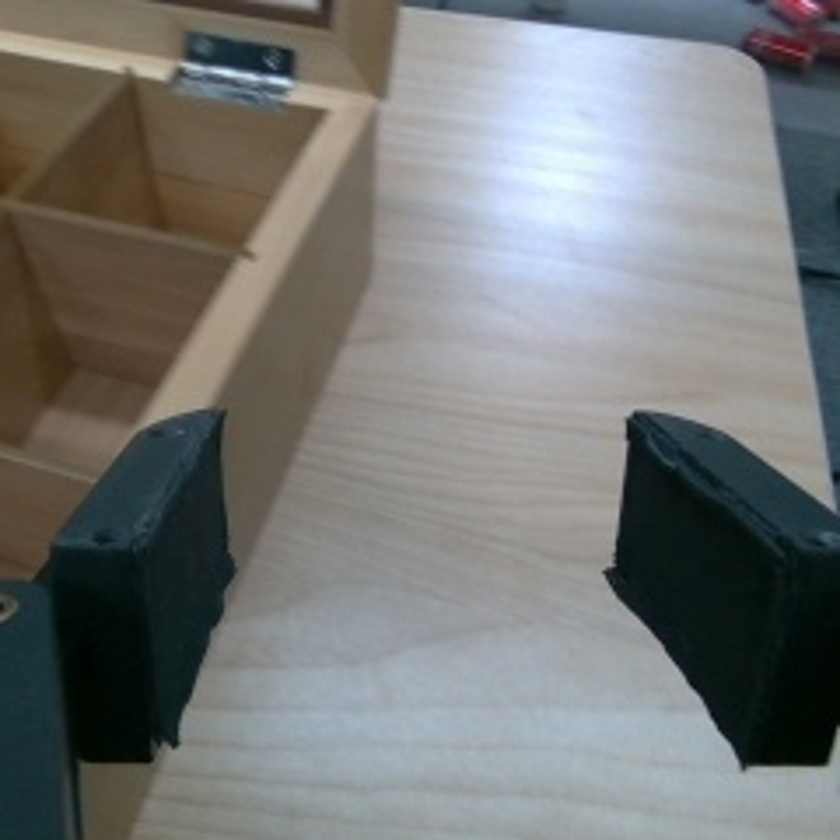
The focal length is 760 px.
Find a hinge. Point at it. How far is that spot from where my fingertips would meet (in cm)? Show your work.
Where the fingertips would meet: at (422, 478), depth ≈ 11.2 cm
Hinge: at (236, 71), depth ≈ 24.1 cm
Ahead = object depth − fingertip depth = 24.1 − 11.2 = 12.9 cm
Right of the fingertips ≈ -4.9 cm
Down from the fingertips ≈ -12.0 cm
Distance = √(ahead² + right² + down²) = √(12.9² + (-4.9)² + (-12.0)²) = 18.3 cm
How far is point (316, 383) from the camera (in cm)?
25.0
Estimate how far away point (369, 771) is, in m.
0.187
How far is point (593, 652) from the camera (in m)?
0.206
